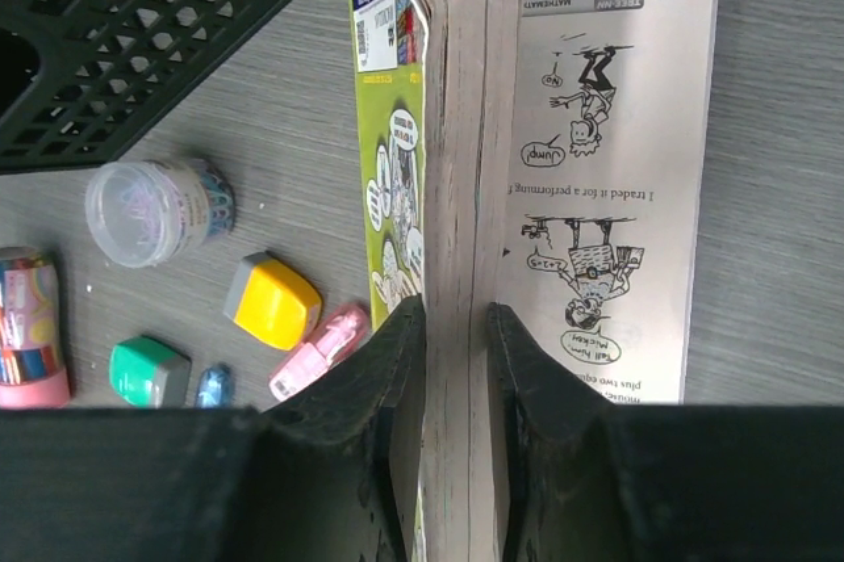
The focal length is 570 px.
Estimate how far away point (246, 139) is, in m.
0.340
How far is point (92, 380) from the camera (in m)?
0.431
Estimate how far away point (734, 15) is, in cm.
24.4
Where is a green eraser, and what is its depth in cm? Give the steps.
Pixel: (149, 368)
Endpoints: (109, 369), (189, 375)
Apparent span = sqrt((189 - 109)**2 + (375 - 369)**2) = 80 px
True span ~ 5.6 cm
Depth = focal length * true span / apparent span = 570 * 5.6 / 80 = 39.9 cm
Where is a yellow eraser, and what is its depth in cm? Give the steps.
Pixel: (272, 305)
Endpoints: (235, 277), (311, 328)
Apparent span = sqrt((311 - 235)**2 + (328 - 277)**2) = 92 px
True span ~ 5.5 cm
Depth = focal length * true span / apparent span = 570 * 5.5 / 92 = 34.1 cm
